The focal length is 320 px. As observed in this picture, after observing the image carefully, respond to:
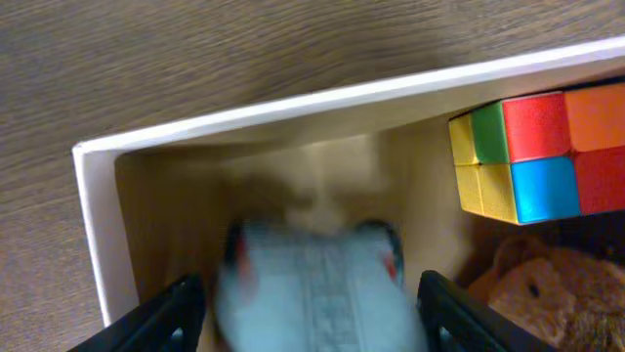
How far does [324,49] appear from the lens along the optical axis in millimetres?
174

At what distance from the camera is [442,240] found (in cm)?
17.1

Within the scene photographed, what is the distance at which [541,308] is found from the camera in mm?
98

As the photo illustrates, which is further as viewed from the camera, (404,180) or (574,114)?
(404,180)

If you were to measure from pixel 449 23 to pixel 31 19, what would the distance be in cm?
23.3

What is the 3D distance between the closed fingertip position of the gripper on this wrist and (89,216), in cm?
6.2

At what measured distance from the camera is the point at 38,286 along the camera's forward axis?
6.96 inches

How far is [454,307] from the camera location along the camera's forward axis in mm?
73

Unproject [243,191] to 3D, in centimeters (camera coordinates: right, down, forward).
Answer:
(-3.8, 0.8, 17.3)

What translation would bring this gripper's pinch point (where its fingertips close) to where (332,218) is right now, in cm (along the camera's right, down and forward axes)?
(1.1, -1.1, 7.8)

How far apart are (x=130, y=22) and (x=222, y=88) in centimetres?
6.4

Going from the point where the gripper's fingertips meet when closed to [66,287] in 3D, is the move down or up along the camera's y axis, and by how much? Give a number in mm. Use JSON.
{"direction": "down", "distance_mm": 29}

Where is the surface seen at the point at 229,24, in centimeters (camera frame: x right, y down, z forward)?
(-4.6, -8.4, 17.5)

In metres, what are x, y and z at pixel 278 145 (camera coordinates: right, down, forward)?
(-0.018, -0.016, 0.162)

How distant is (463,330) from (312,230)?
4.31 inches

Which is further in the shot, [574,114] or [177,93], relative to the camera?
[177,93]

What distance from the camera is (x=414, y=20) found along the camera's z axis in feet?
0.569

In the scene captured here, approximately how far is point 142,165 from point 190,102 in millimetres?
82

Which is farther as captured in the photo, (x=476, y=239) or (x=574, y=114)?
(x=476, y=239)

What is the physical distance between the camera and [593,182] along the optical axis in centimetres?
12.0

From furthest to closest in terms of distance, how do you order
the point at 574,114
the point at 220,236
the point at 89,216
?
the point at 220,236 > the point at 574,114 > the point at 89,216

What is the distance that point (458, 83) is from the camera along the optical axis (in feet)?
0.258

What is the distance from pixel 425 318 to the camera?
90mm

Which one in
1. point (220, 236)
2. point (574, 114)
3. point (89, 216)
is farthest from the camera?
point (220, 236)

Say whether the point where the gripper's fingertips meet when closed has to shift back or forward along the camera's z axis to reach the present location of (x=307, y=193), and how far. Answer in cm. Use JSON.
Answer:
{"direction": "forward", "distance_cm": 7.8}

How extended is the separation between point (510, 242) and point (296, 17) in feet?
0.506

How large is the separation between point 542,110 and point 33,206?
10.03 inches
